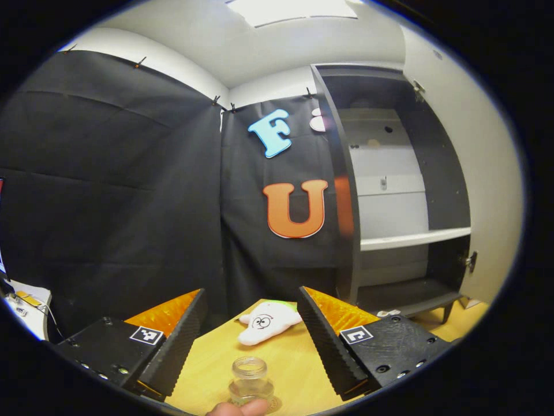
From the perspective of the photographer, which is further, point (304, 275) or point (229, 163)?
point (229, 163)

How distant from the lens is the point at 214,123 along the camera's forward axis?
1.06 m

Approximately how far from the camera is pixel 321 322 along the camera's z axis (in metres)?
0.09

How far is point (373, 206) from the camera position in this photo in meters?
0.59

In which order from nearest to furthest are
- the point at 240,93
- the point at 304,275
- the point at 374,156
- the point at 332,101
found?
the point at 332,101 → the point at 374,156 → the point at 304,275 → the point at 240,93

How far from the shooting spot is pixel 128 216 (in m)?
0.56

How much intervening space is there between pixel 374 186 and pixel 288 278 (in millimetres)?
618

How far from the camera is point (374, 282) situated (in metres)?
0.54

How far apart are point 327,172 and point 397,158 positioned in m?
0.38

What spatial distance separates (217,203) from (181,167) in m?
0.31

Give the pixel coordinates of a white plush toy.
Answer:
(267, 321)

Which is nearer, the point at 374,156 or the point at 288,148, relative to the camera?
the point at 374,156

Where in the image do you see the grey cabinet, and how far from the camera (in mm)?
[391,191], 572 mm

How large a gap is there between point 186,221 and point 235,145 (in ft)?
2.05

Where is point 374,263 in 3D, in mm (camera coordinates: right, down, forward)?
(342, 214, 550)

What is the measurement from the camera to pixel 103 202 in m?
0.47

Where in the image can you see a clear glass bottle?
[250,381]

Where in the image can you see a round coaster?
[274, 403]

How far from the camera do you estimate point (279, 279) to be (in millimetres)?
864

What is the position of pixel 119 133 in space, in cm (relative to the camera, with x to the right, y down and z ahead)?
(-64.8, -36.8, 49.7)

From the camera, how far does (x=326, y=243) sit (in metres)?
0.83
